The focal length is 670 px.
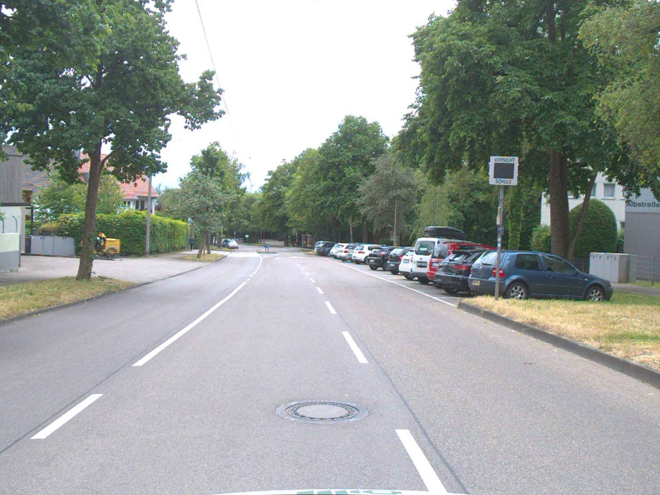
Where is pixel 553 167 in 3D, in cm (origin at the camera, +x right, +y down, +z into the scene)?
(815, -279, 2445)

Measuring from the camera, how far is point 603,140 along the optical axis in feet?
67.6

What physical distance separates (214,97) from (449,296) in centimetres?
883

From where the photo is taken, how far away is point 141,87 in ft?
56.8

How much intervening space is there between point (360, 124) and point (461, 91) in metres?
52.8

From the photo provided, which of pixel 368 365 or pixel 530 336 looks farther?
pixel 530 336

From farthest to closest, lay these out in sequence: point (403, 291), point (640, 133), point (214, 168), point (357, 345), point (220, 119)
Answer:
point (214, 168) → point (403, 291) → point (220, 119) → point (640, 133) → point (357, 345)

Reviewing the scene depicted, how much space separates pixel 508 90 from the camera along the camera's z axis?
20192mm

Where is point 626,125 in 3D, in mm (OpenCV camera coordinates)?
(6154, -2421, 13973)

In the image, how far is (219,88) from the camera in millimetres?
19007

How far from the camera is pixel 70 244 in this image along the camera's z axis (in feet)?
144

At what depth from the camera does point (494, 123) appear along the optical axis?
78.1ft

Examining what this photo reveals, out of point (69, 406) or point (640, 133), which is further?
point (640, 133)

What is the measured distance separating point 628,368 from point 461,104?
13954 mm

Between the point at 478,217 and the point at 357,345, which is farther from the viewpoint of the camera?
the point at 478,217

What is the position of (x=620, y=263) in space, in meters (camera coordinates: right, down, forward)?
(13.05, 0.70, 30.23)

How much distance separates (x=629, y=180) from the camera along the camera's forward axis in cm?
2680

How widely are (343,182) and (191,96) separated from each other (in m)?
52.7

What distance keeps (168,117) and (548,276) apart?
1243cm

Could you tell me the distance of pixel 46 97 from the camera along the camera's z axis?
15951 millimetres

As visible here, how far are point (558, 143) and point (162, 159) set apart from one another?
13238 mm

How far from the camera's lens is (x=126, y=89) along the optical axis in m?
19.8

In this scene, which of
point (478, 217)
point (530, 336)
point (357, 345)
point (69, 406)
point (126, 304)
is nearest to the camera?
point (69, 406)
